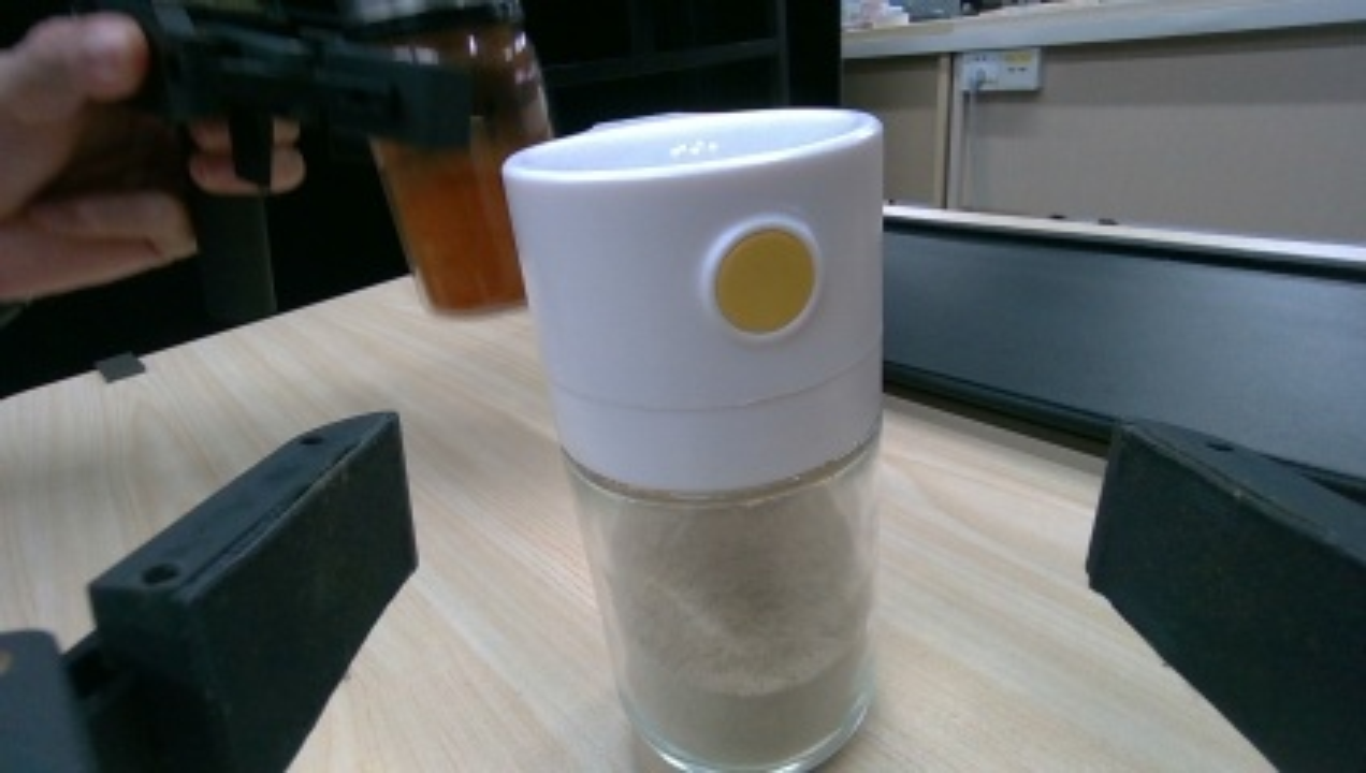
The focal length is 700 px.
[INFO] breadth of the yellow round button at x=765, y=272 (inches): 0.5
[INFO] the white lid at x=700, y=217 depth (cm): 8.3
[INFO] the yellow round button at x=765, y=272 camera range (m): 0.087
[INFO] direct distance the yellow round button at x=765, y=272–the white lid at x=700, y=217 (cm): 1.1
